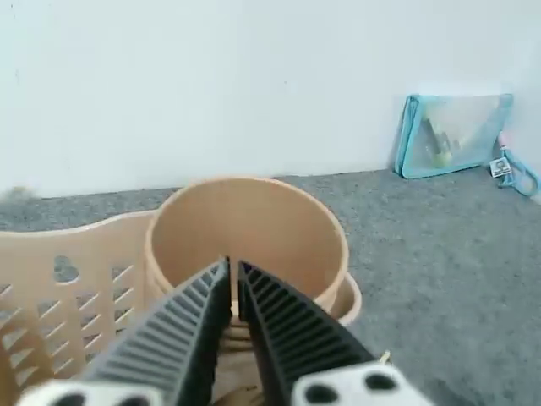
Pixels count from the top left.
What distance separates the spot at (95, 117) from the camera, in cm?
47.4 centimetres or so.

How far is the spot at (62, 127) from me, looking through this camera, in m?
Depth: 0.467 metres.

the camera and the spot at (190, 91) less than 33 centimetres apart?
no

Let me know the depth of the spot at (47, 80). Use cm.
Maybe 43.5 centimetres.

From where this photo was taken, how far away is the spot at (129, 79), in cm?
I'd estimate 46.5 centimetres.

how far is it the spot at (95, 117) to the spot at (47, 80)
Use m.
Approximately 0.063 metres.

